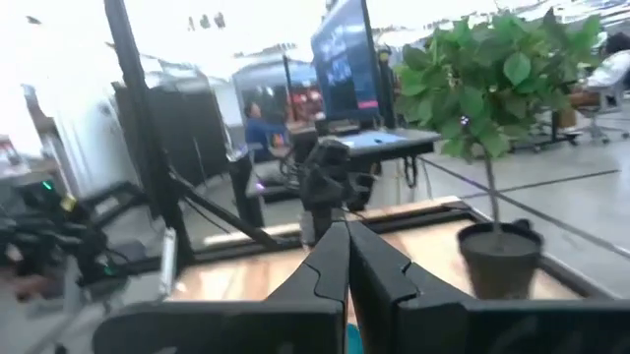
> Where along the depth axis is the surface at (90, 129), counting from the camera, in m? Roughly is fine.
The camera is 3.48m from the surface at (90, 129).
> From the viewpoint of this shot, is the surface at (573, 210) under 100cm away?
no
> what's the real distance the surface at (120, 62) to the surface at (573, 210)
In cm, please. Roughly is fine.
Just about 313cm.
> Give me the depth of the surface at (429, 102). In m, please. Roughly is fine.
Maybe 0.41m.
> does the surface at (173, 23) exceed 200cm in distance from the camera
yes
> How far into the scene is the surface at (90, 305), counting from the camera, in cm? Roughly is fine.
155cm or so.
